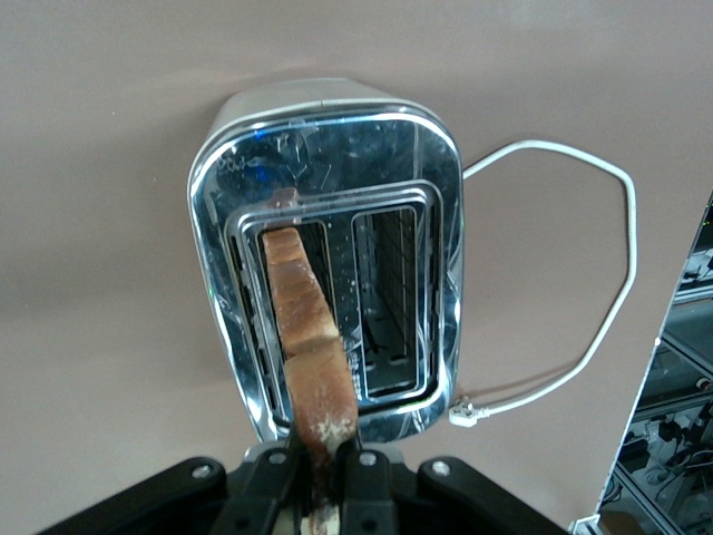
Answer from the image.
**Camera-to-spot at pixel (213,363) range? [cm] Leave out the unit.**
47.3

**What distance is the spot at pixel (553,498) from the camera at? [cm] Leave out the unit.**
74.8

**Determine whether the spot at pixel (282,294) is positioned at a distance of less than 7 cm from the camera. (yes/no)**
No.

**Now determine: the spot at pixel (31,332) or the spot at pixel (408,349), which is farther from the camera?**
spot at pixel (31,332)

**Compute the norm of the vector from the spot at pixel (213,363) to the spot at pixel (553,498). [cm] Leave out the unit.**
64.3

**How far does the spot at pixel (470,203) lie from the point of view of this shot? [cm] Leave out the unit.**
45.0

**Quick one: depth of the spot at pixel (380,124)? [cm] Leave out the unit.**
21.7

